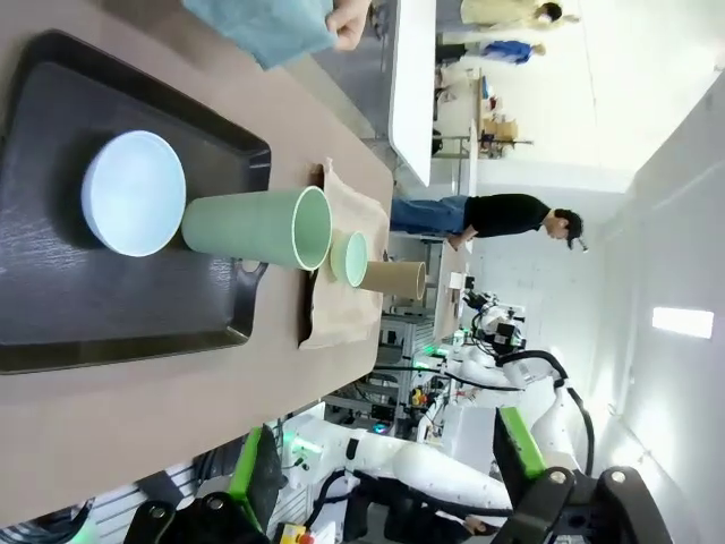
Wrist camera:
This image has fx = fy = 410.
distance from camera to the dark tray at <45, 306> (inches): 12
distance from camera to the blue bowl at <134, 193> (inches): 14
distance from camera to the mint bowl at <349, 258> (inches): 33
distance from camera to pixel <158, 47> (inches): 15
distance from camera to pixel <506, 248> (inches): 193
distance from camera to pixel <641, 103> (inches): 134
